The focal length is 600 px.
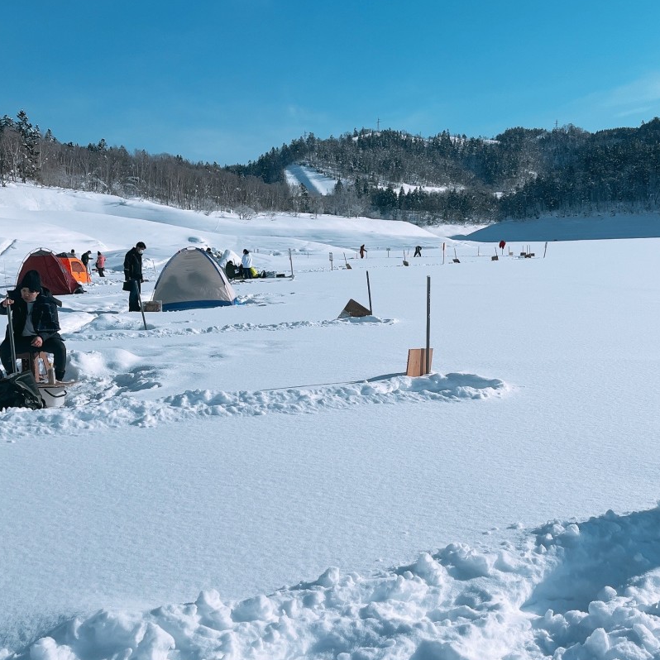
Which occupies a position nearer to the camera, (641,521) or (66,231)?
(641,521)

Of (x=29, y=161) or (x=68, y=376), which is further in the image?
(x=29, y=161)

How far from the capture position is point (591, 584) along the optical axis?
8.85ft

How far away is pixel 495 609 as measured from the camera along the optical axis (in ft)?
8.11

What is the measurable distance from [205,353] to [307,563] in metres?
5.93

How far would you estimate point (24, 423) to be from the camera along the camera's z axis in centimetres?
532

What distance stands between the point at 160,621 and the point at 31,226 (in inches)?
1679

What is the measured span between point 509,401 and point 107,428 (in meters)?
3.68

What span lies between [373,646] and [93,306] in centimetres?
1419

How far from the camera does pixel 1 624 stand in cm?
249

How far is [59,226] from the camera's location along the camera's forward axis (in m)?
48.5

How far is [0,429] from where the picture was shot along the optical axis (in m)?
5.17

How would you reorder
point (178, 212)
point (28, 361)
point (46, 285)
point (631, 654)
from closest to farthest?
point (631, 654) < point (28, 361) < point (46, 285) < point (178, 212)

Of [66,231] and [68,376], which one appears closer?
[68,376]

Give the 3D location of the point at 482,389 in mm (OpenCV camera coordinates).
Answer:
(1567, 608, 6102)

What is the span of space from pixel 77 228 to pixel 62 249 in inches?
645

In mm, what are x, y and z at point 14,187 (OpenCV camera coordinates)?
(-35688, -16108, 70274)

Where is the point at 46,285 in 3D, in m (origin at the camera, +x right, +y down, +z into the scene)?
(-8.31, -1.29, 18.09)

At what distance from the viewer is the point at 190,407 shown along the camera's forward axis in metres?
5.73

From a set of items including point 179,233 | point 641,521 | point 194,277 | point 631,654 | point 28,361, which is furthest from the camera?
point 179,233

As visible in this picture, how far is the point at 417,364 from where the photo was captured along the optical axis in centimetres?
668

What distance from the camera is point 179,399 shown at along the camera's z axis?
596cm

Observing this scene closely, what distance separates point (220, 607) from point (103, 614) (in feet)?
1.49
